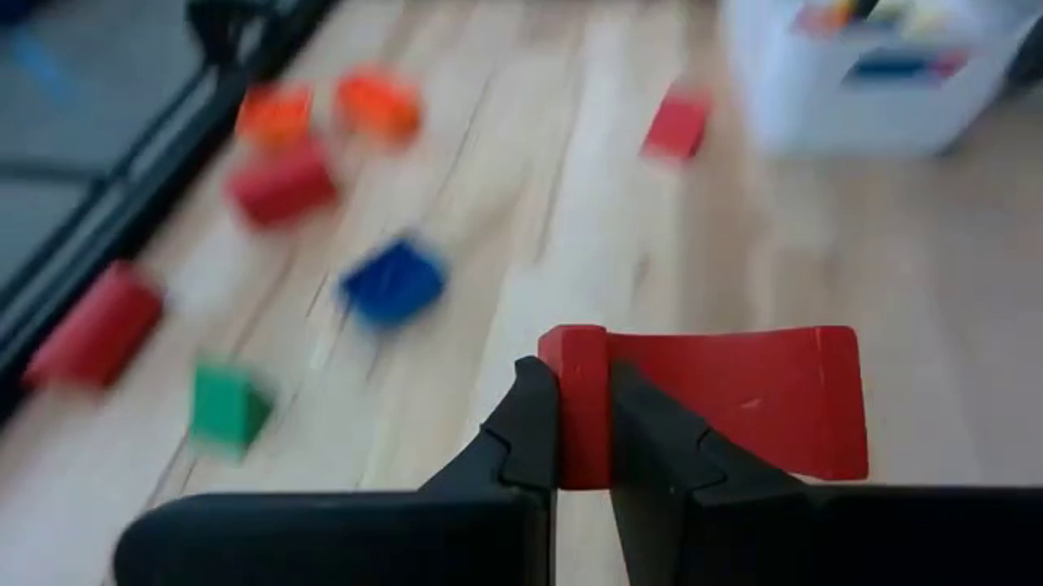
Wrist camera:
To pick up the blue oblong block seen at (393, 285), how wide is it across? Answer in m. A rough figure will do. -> about 0.05 m
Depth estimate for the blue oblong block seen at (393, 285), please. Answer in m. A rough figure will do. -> about 0.26 m
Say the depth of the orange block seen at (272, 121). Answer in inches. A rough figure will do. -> about 14 in
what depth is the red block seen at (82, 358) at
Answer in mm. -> about 250 mm
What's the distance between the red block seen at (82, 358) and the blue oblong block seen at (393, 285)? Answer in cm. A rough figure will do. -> about 15 cm
